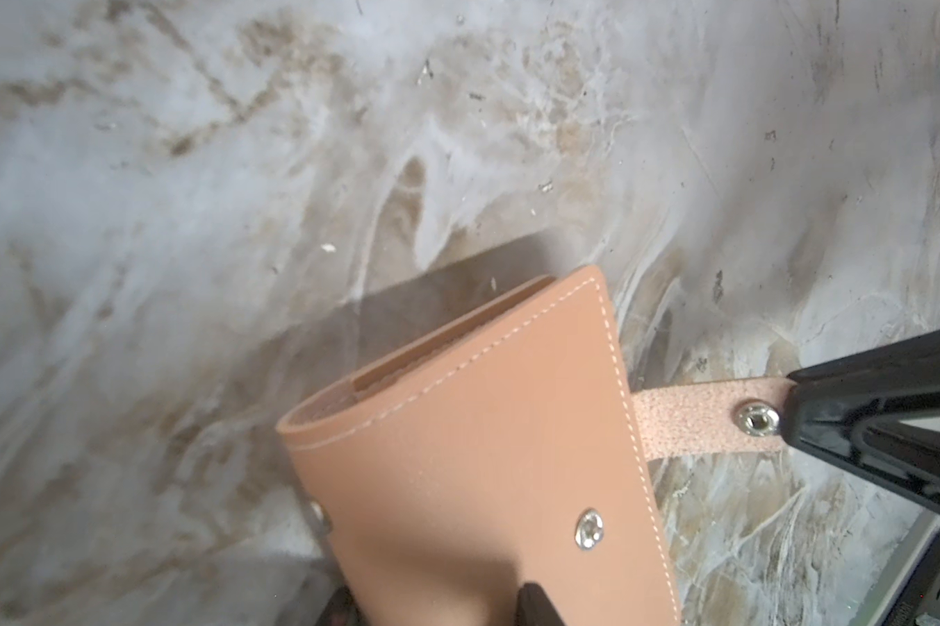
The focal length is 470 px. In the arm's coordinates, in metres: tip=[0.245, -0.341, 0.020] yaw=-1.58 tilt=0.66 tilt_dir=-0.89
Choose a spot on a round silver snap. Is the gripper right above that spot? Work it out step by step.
Round silver snap: at (590, 532)
Spot straight below the gripper: (431, 622)
Offset right in the image ≈ 0.040 m
Offset up in the image ≈ 0.010 m
Image right, in the arm's axes = (cos(yaw), sin(yaw)) = (cos(-1.58), sin(-1.58)) = (-0.009, -1.000)
Image up, in the arm's axes = (-sin(yaw), cos(yaw)) = (1.000, -0.009)
Move = offset right * image right + offset up * image up = 0.040 * (-0.009, -1.000) + 0.010 * (1.000, -0.009) = (0.010, -0.040) m
New position = tip + move = (0.245, -0.341) + (0.010, -0.040) = (0.255, -0.381) m
Length of the move = sqrt(0.010^2 + (-0.040)^2) = 0.041 m
Lined up (within 0.02 m)? 0.041 >= 0.02, so no
